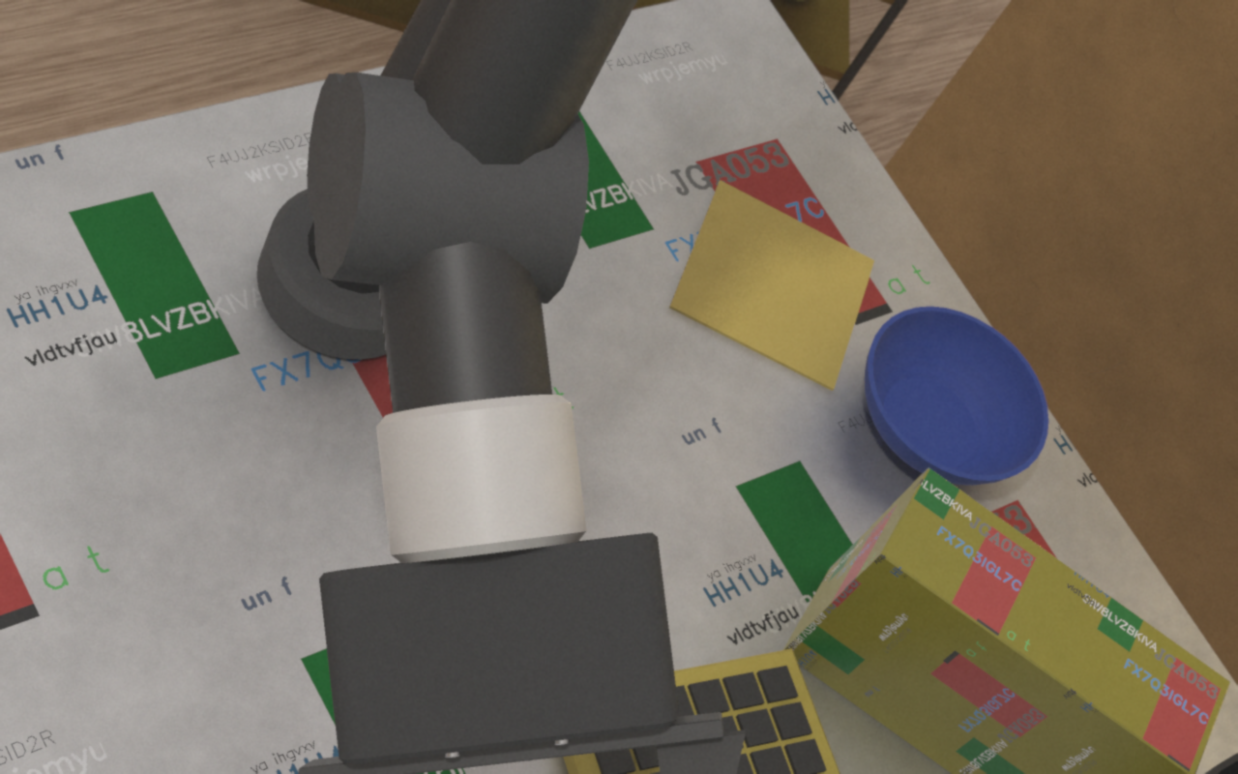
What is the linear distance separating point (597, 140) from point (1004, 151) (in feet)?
1.735

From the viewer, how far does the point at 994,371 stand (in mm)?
1124

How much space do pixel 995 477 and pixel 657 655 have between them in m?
0.477

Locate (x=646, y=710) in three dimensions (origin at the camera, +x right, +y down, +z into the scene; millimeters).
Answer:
(8, 98, 621)

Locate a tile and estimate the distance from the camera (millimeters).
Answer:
[774, 285], 1125 millimeters

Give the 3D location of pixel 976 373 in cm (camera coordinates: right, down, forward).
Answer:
(19.7, -0.7, 112.7)

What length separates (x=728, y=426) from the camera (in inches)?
41.93

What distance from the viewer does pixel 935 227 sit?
1.650 meters

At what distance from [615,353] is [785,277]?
0.124 meters

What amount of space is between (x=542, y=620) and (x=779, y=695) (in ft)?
1.205

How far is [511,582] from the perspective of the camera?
0.626 m

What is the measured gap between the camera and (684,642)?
986mm

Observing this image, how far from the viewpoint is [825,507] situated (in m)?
1.060

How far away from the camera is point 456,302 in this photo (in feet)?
2.056

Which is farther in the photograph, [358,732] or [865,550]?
[865,550]

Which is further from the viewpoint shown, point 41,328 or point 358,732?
point 41,328

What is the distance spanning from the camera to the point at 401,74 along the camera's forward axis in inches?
33.40

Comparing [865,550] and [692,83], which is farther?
[692,83]
